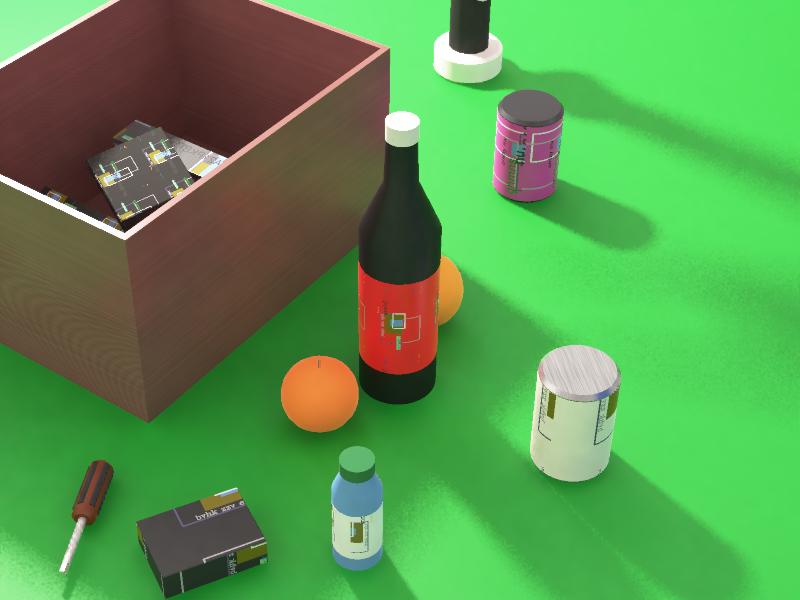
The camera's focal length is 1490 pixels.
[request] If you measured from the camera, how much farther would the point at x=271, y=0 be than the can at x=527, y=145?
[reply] Roughly 0.41 m
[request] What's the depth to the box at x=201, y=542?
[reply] Roughly 1.27 m
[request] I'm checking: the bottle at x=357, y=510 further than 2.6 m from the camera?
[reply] No
